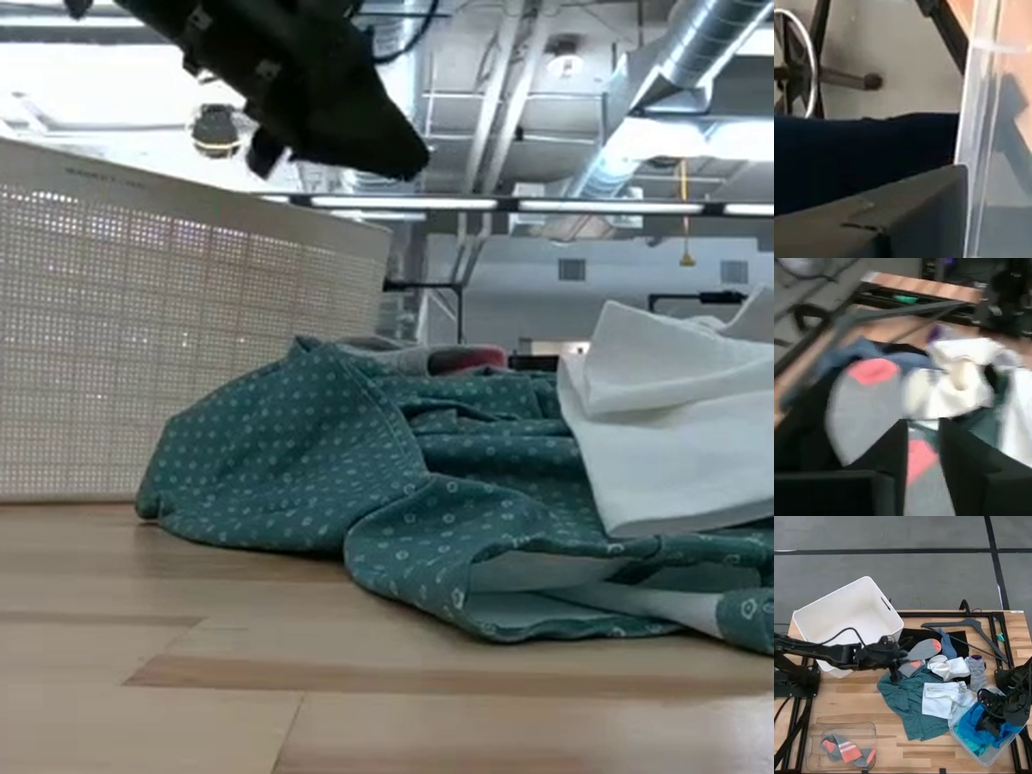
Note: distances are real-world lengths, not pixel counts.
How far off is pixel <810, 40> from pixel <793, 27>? 0.5 ft
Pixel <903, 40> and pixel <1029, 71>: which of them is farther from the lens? Pixel <903, 40>
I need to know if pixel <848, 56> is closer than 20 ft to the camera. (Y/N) Y
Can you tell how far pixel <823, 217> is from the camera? 0.2 ft
